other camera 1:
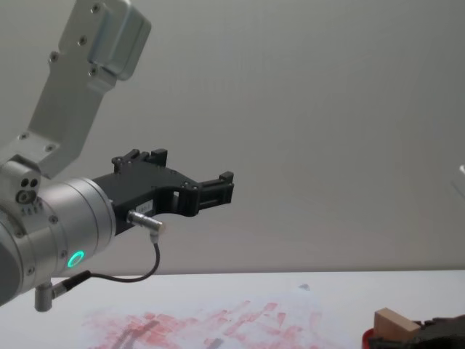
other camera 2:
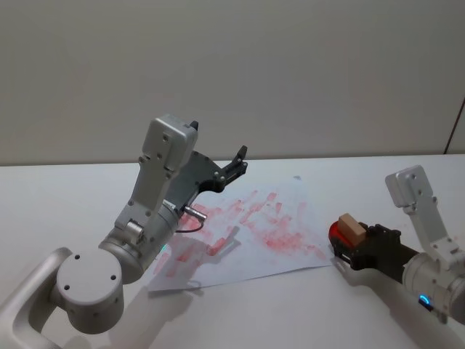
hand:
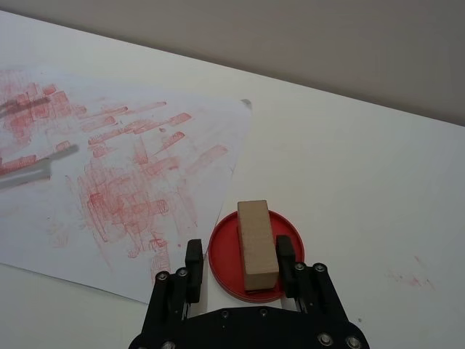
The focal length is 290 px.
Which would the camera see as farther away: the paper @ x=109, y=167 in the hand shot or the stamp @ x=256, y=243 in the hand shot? The paper is deeper.
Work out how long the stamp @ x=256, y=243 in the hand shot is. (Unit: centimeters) I make the stamp @ x=256, y=243 in the hand shot about 5.2 cm.
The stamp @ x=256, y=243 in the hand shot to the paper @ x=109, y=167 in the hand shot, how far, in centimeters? Close to 15.2 cm.
